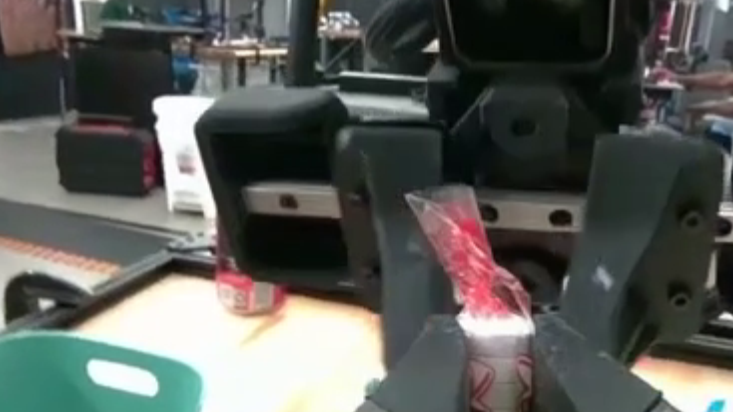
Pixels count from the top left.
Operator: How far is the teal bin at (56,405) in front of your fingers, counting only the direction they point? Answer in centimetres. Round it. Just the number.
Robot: 23
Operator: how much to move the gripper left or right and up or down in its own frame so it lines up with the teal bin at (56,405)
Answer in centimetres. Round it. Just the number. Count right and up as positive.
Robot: [-24, -17]
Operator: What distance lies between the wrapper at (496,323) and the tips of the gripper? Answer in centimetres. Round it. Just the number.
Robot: 1
